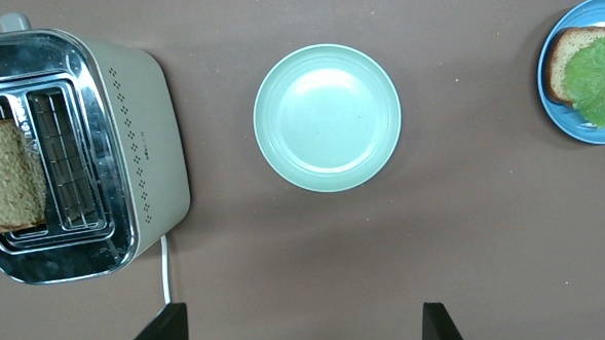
- Pick right or left: where is the toaster relative to the mint-green plate located at (327,112) in the photo?
A: left
B: right
- A
- Vertically in the image, from the bread slice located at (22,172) to the mint-green plate located at (327,112): up or down?
A: down
B: up
- B
- The bread slice won't move. To reach it, does the toaster go up or down in the image?
A: down
B: up
- A
- Does the bread slice lie to the left of the claw here?
A: Yes
B: No
- A
